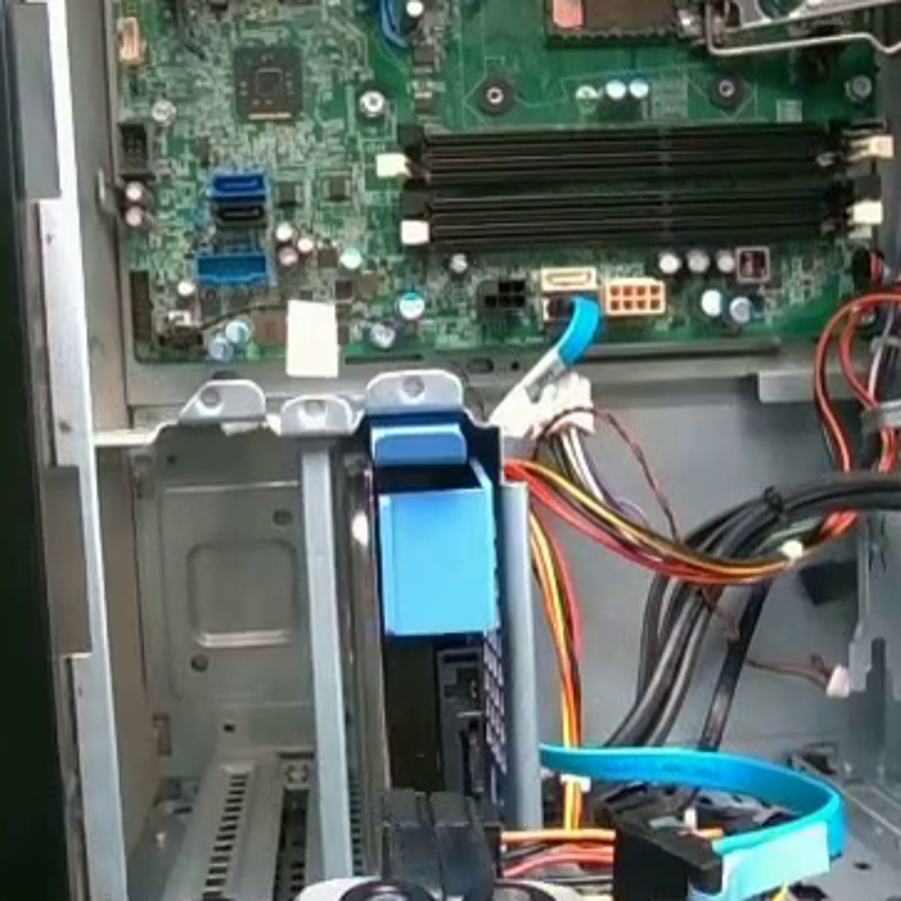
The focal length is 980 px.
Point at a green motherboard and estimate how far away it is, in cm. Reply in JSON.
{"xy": [500, 13], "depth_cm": 31.8}
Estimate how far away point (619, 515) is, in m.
0.28
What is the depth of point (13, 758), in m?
0.16
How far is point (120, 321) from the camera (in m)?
0.32
